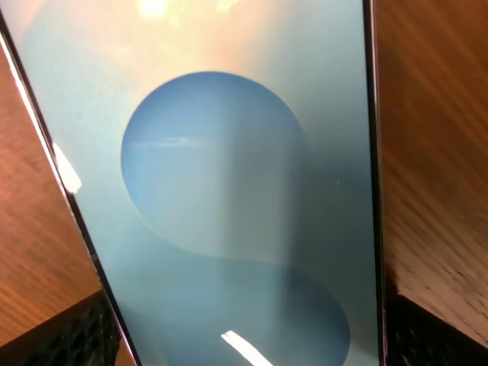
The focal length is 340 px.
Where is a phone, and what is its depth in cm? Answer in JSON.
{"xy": [200, 99], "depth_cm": 7.4}
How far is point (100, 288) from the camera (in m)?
0.094
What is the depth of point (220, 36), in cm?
7.0
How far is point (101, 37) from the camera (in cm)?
7.1
